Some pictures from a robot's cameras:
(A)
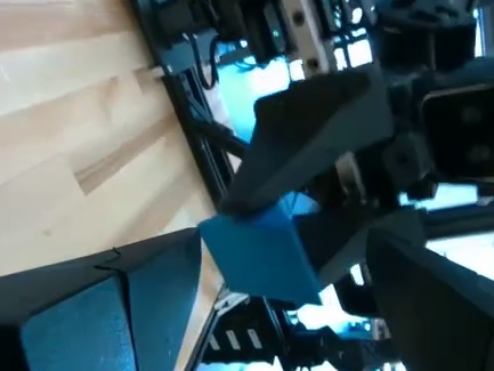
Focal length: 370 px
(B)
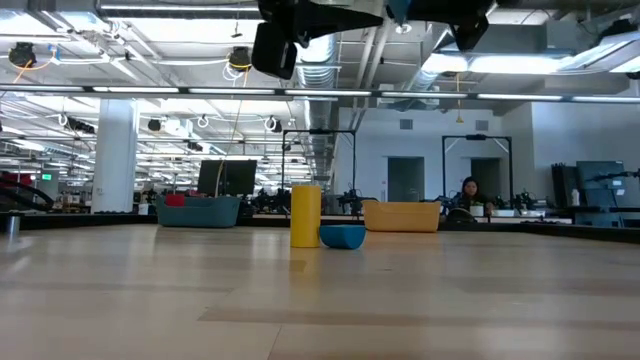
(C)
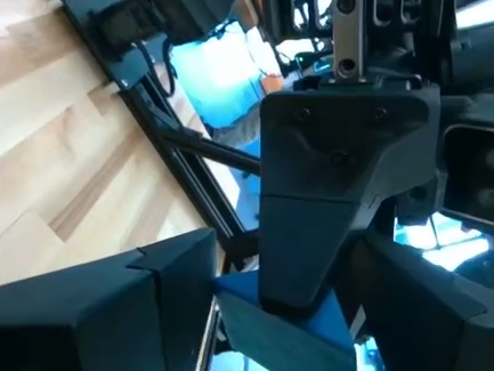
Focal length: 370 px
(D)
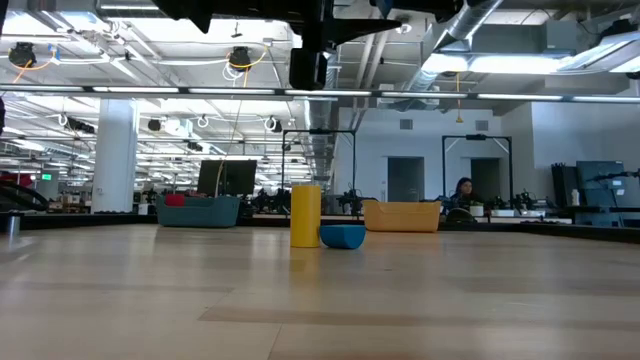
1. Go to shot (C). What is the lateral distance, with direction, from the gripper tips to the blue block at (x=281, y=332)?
0.003 m to the left
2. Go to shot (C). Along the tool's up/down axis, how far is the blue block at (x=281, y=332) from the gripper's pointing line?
0.009 m down
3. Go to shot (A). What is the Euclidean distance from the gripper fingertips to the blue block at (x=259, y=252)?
0.011 m
